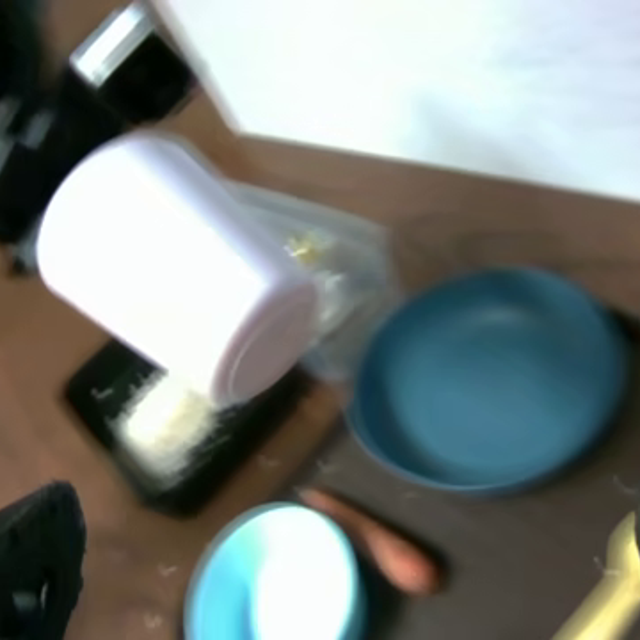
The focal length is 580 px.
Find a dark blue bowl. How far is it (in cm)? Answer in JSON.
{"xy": [493, 365], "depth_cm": 48.1}
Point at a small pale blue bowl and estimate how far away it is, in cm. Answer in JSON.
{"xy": [276, 584], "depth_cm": 42.8}
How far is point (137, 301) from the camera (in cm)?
21.5
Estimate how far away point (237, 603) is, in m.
0.42
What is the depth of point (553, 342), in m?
0.47
